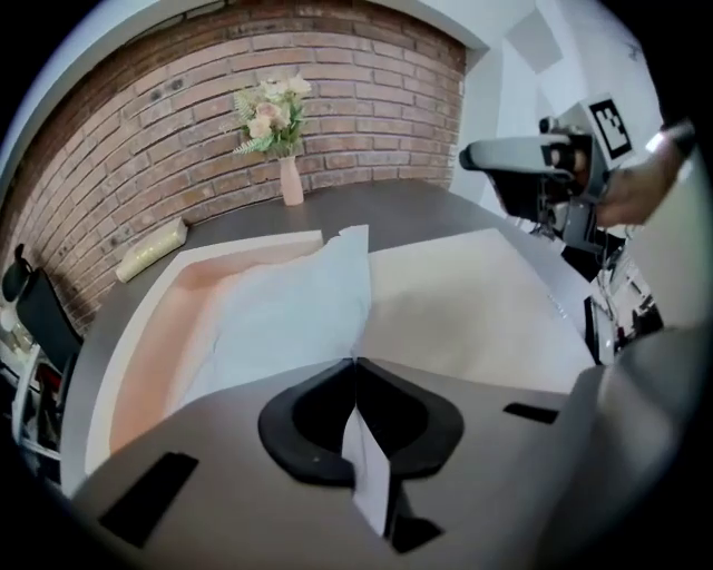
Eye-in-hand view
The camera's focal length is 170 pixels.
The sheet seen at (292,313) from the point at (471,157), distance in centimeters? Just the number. 23.5
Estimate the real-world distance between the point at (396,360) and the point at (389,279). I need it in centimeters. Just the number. 10.5
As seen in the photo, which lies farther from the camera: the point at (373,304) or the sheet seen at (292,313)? point at (373,304)
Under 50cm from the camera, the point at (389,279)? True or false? True.
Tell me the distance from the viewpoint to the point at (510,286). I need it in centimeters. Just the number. 17.9
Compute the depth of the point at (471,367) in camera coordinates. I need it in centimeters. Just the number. 13.9
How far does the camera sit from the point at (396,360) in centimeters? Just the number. 15.3
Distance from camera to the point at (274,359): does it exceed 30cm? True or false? False.
